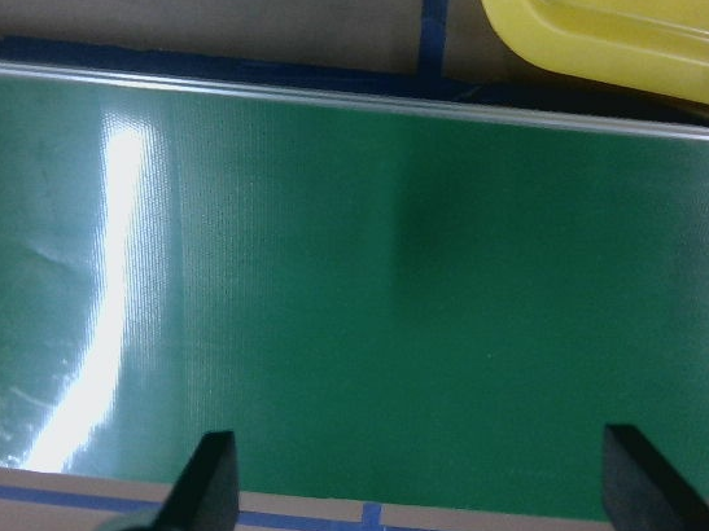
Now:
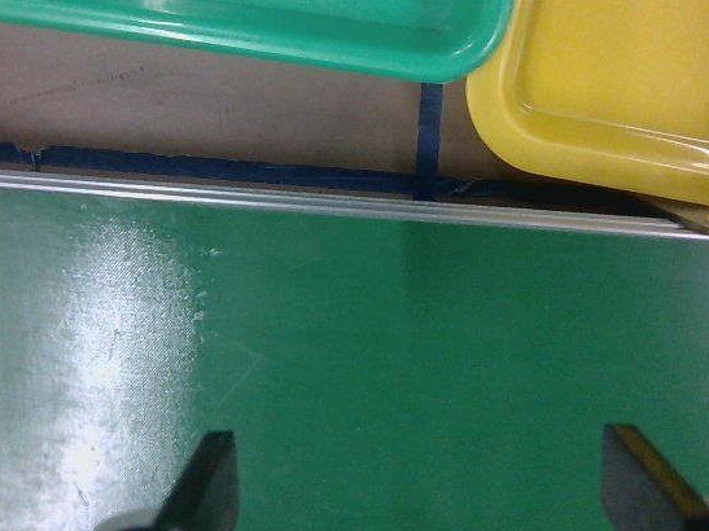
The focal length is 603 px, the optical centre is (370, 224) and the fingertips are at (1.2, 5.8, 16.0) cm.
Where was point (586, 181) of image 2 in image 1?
[611, 82]
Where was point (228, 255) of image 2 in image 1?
[208, 158]
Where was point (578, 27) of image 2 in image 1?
out of view
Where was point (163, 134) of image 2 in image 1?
[132, 23]
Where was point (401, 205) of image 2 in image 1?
[403, 101]
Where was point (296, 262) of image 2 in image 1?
[284, 165]
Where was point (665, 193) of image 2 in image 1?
[702, 98]
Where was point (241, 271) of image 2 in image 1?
[223, 177]
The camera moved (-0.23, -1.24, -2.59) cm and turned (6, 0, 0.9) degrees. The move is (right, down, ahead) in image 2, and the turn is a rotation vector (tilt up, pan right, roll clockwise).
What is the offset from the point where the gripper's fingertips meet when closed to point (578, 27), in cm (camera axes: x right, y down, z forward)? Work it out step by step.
Same point in image 1: out of view, so can't triangulate
Estimated depth ≈ 25.5 cm
Right of the camera = (x - centre x) · depth / focal length = (578 - 370) · 25.5 / 603 = 8.8 cm
Down from the camera = (y - centre y) · depth / focal length = (27 - 224) · 25.5 / 603 = -8.3 cm
Offset = (right, down, depth) - fingertips = (8.8, -8.3, 25.5) - (1.2, 5.8, 16.0) = (7.6, -14.1, 9.5) cm
Between the fingers? no
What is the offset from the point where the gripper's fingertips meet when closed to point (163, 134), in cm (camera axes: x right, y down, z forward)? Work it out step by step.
Same point in image 1: (132, 23)
Lens distortion: small
Without the rotation = (132, 23) rotated by (-6, 0, -0.9) degrees = (136, 95)
Disparity in y = 95 - 134 = -39 px
Pixels from centre = 95 - 224 = -129 px
Depth = (focal length · move down - pixels from centre · move ahead) / disparity = (603 · (-1.24) - (-129) · (-2.59)) / (-39) = (-747.72 - 334.11) / (-39) = -1081.83 / (-39) = 27.7 cm
Right of the camera = (x - centre x) · depth / focal length = (163 - 370) · 27.7 / 603 = -9.5 cm
Down from the camera = (y - centre y) · depth / focal length = (134 - 224) · 27.7 / 603 = -4.1 cm
Offset = (right, down, depth) - fingertips = (-9.5, -4.1, 27.7) - (1.2, 5.8, 16.0) = (-10.7, -9.9, 11.7) cm
Between the fingers? no
